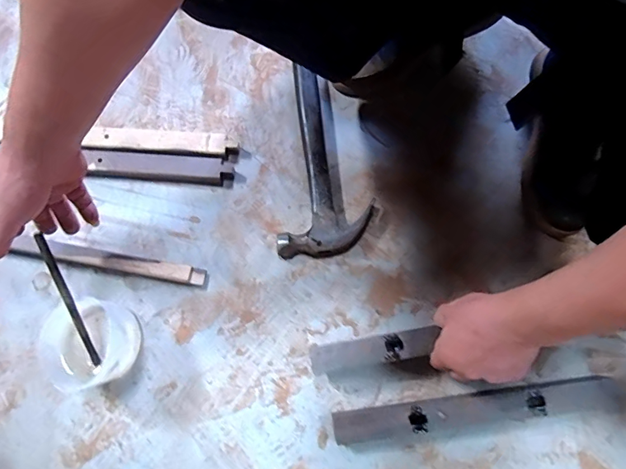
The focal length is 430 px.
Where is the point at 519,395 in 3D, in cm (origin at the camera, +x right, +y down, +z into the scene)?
(23.9, 18.6, 52.4)

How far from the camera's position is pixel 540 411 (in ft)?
1.70

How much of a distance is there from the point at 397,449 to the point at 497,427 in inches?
4.75

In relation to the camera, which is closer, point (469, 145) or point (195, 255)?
point (195, 255)

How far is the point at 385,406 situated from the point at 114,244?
1.305ft

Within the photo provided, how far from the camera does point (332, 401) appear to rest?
53.3 centimetres

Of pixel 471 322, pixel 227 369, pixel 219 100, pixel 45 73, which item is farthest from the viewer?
pixel 219 100

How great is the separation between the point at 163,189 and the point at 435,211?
0.37 m

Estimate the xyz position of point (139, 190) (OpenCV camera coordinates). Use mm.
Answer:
(-240, -61, 573)

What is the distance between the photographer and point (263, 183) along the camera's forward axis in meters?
0.59

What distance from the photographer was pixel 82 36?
10.37 inches

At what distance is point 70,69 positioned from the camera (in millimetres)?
281

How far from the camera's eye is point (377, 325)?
21.83 inches

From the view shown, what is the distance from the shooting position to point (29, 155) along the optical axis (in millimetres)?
325

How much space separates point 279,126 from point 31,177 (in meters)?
0.34

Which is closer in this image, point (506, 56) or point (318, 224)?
point (318, 224)

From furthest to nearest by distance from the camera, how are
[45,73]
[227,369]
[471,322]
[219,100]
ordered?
[219,100], [227,369], [471,322], [45,73]

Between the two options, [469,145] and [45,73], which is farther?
[469,145]

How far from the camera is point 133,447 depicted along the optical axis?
509 mm

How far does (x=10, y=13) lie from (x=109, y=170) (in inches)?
12.79

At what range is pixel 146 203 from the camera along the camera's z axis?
570 millimetres

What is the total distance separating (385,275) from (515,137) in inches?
10.64

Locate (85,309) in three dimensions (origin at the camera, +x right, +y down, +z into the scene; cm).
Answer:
(-28.2, 9.3, 51.7)
